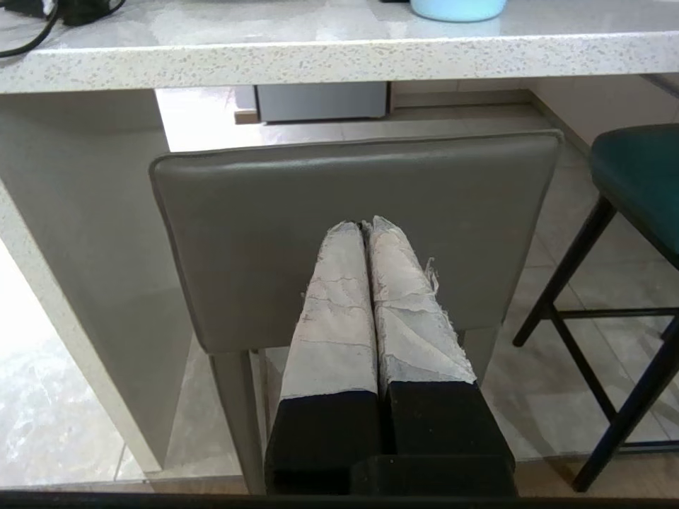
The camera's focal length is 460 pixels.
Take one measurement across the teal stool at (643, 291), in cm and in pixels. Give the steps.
Physical size ≈ 61.3 cm
Edge pixels: (643, 126), (643, 452)
Size in pixels = 452 - 126 = 326 px
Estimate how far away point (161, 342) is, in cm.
104.0
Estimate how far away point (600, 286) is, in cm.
140.4
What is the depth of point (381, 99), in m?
2.253
